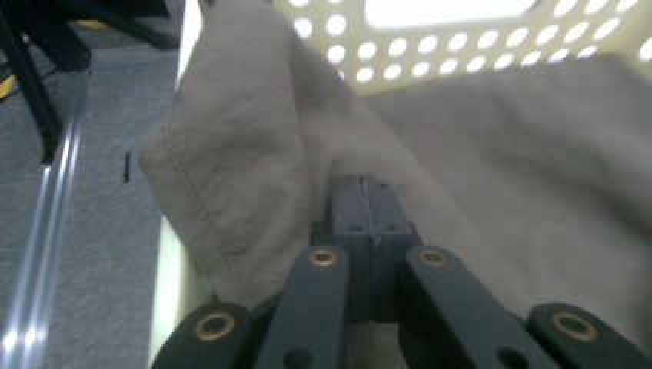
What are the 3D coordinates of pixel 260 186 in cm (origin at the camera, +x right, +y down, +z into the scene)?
(-1.8, 0.1, 9.1)

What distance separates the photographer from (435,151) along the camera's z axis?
16.9cm

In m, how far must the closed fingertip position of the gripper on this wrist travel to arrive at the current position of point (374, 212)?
0.026

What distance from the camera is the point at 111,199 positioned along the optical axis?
86.8cm

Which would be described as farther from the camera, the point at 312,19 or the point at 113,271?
the point at 113,271

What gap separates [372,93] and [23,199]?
1068mm

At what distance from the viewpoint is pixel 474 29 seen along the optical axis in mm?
158

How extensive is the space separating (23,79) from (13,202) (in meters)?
0.319

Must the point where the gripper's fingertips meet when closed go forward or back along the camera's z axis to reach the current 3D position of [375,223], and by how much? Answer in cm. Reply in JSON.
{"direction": "back", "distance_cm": 3.0}

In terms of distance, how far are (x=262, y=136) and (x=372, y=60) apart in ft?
0.318

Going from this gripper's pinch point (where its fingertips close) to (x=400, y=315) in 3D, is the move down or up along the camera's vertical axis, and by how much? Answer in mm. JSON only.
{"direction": "down", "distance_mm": 23}

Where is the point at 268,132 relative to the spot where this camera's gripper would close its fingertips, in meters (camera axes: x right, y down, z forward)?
(-0.026, -0.022, -0.020)

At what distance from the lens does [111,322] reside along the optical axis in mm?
753

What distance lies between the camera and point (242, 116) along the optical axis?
0.091m

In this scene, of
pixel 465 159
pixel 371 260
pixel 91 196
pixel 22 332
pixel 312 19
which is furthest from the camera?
pixel 91 196

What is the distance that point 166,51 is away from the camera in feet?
3.450

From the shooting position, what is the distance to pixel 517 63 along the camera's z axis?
0.177 metres

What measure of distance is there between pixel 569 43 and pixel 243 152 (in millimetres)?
178

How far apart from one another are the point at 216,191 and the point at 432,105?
0.429ft

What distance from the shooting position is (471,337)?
0.051 meters

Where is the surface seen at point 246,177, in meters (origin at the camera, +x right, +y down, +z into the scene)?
(-0.022, -0.002, 0.091)

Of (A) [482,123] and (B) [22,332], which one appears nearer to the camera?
(A) [482,123]

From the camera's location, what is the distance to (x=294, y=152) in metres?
0.095

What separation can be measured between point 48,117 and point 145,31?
361 millimetres

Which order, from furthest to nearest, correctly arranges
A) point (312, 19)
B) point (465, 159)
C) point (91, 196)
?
1. point (91, 196)
2. point (465, 159)
3. point (312, 19)

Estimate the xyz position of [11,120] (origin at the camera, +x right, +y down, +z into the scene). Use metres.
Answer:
(-0.905, -0.184, 0.953)

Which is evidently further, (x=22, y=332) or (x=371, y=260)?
(x=22, y=332)
